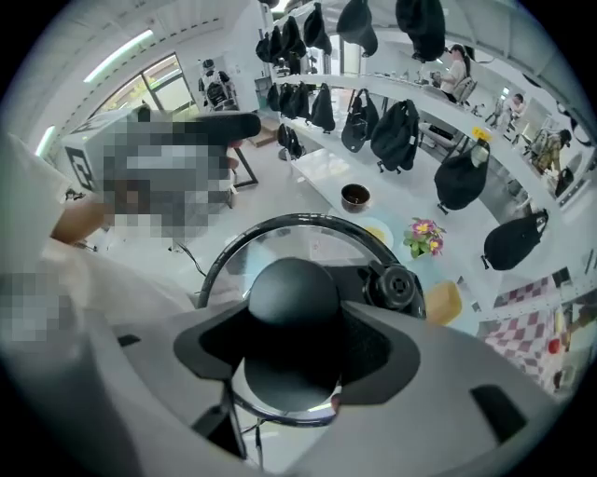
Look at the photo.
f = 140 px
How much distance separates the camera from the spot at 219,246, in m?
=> About 1.28 m
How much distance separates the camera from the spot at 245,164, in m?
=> About 1.42 m
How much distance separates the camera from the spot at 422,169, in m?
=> About 0.55 m
